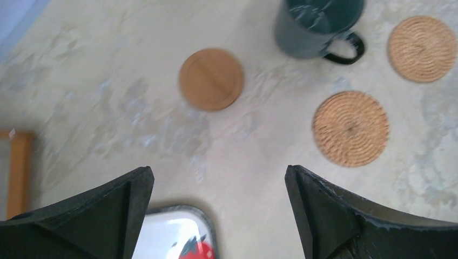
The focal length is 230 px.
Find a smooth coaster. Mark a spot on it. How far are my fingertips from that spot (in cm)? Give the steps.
Where the fingertips would meet: pixel (220, 171), depth ≈ 14.8 cm
Smooth coaster: pixel (210, 79), depth ≈ 32.7 cm
Forward = object depth − fingertip depth = 32.7 − 14.8 = 17.9 cm
Right of the fingertips ≈ -2.3 cm
Down from the fingertips ≈ -9.9 cm
Total distance = √(forward² + right² + down²) = √(17.9² + (-2.3)² + (-9.9)²) = 20.6 cm
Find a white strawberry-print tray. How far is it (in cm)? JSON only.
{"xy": [175, 234], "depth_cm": 31.4}
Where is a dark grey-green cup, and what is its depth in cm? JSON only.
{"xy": [316, 24], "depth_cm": 33.3}
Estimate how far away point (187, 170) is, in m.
0.32
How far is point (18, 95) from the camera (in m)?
0.33
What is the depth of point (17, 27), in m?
0.33
